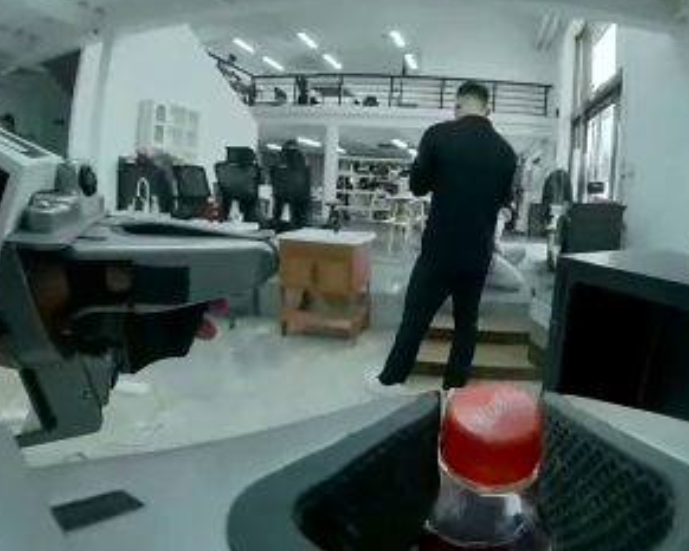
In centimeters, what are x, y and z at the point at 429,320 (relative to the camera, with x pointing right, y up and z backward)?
(42.3, -23.8, -181.6)

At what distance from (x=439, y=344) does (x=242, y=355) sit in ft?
4.395

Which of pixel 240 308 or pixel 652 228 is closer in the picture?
pixel 652 228

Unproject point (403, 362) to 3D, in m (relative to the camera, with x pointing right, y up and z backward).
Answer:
(0.295, -0.471, -1.906)

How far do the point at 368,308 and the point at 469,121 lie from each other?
182.6cm

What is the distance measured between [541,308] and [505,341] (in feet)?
1.635

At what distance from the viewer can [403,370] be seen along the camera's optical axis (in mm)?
1922

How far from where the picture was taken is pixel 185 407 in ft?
6.399

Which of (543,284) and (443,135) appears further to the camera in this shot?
(543,284)

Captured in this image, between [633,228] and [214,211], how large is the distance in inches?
156.63

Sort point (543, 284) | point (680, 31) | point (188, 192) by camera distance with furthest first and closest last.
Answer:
1. point (188, 192)
2. point (543, 284)
3. point (680, 31)

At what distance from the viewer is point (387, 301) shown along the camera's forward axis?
2951mm

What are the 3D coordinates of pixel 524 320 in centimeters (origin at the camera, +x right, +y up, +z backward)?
(128.8, -36.9, -239.9)

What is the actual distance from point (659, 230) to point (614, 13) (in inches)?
73.12

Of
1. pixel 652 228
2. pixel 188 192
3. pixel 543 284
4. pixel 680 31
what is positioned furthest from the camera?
pixel 188 192

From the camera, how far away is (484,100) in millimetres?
1536

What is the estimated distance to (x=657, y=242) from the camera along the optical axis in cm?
214.4

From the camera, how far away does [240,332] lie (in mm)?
2994

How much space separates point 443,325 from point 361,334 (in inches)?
28.27

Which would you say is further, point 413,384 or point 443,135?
point 413,384

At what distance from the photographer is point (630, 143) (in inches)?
102.71

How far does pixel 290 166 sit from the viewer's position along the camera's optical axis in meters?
3.345

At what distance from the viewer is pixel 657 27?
1.602 metres
